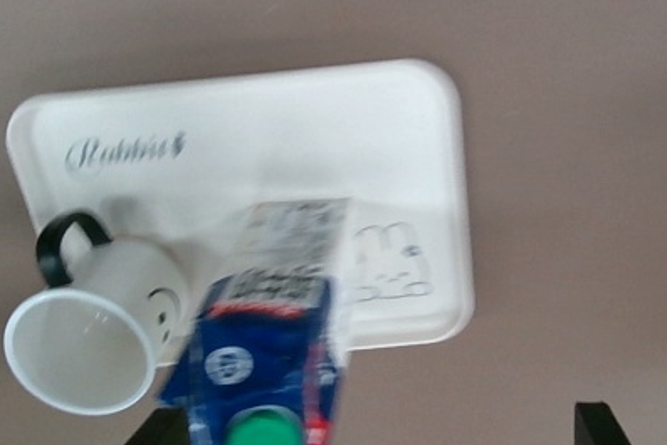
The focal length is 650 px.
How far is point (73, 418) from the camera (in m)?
0.55
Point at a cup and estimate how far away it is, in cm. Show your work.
Location: (83, 341)
Opposite edges: (52, 406), (126, 238)
Apparent size = sqrt((126 - 52)^2 + (406 - 238)^2) = 184 px
Physical size ≈ 12.0 cm
Depth = focal length * physical size / apparent size = 650 * 12.0 / 184 = 42.4 cm
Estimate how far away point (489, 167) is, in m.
0.47
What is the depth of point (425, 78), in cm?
43.4
